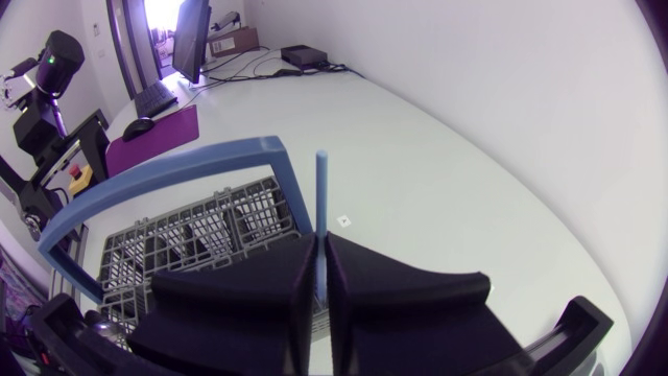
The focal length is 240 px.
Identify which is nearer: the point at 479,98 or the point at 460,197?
the point at 460,197

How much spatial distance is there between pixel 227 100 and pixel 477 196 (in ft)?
2.34

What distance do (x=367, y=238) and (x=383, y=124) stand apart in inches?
12.12

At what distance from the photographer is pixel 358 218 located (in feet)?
1.11

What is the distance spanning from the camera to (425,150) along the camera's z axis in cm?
45.5

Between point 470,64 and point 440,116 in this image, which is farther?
point 440,116

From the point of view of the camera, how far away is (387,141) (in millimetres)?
482

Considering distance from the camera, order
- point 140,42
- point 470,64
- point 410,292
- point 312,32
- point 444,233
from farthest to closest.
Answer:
point 140,42 > point 312,32 > point 470,64 > point 444,233 > point 410,292

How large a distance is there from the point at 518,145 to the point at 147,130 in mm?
979

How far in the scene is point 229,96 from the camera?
70.3 centimetres

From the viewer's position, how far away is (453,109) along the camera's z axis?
1.659 ft

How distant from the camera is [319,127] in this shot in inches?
20.77

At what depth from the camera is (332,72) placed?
818 millimetres

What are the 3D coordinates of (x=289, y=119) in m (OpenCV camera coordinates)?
(-0.085, -0.137, 0.562)

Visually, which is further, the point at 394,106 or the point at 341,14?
the point at 341,14

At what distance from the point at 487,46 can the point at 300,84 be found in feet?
1.88

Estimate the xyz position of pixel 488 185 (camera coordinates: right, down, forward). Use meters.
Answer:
(0.313, 0.018, 0.375)

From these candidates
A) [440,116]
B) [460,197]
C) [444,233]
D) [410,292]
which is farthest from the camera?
[440,116]

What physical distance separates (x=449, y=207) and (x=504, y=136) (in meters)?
0.23

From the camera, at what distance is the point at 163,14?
110.71 inches

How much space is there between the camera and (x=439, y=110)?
54.5cm

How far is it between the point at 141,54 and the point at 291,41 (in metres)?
3.50

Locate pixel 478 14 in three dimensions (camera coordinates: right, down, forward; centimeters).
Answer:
(31.6, -33.2, 32.4)
